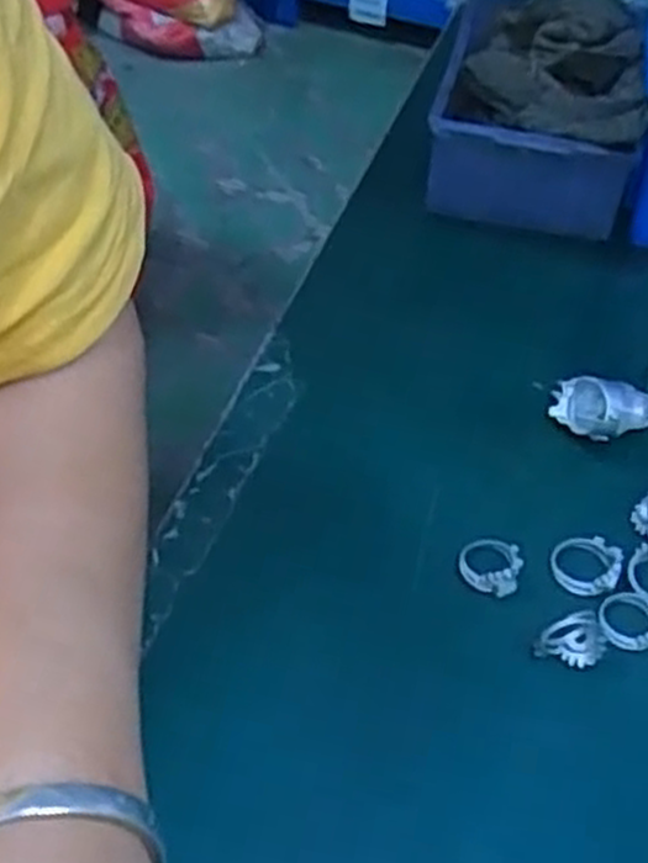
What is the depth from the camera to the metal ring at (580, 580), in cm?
33.7
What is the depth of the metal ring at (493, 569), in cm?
33.7
